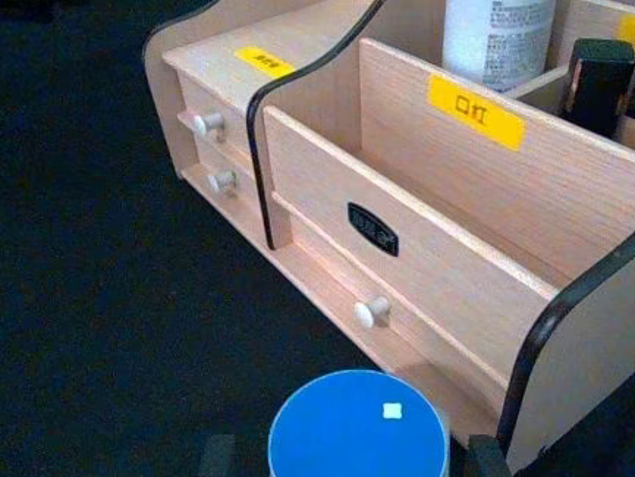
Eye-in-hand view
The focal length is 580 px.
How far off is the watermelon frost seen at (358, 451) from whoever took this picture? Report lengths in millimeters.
168 millimeters
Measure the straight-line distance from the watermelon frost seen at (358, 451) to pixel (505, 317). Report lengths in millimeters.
62 millimeters
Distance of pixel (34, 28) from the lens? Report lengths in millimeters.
636 millimeters
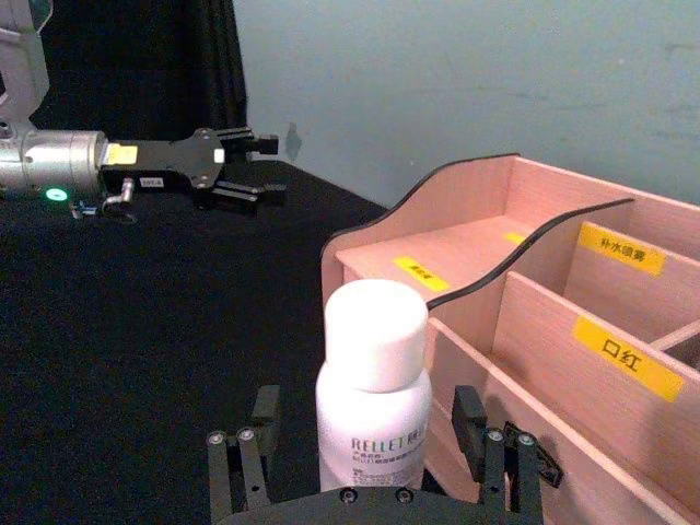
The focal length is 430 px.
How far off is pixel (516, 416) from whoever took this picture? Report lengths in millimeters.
186 millimeters
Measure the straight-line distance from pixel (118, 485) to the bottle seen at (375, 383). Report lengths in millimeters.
197 millimeters
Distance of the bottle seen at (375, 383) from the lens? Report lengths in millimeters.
142 millimeters
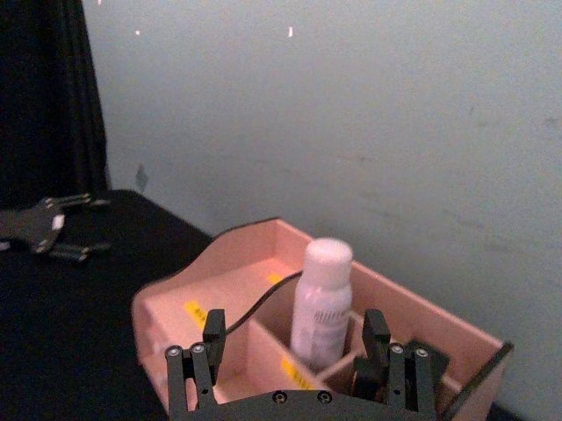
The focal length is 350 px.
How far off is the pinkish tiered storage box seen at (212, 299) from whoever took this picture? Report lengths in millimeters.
366 millimeters
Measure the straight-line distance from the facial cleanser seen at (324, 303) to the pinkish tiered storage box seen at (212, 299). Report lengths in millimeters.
156 millimeters
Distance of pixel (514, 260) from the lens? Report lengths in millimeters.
325 millimeters
